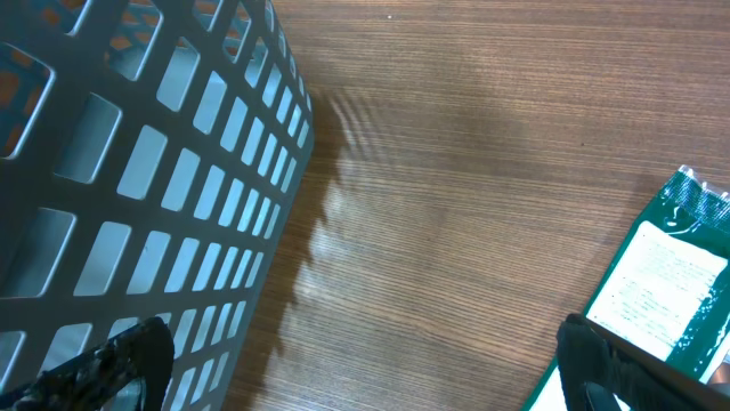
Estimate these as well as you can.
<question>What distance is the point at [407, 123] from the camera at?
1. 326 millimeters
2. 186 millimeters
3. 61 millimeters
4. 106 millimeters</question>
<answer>1</answer>
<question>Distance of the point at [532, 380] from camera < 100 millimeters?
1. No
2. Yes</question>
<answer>1</answer>
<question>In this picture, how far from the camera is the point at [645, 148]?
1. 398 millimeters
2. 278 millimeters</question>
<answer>2</answer>
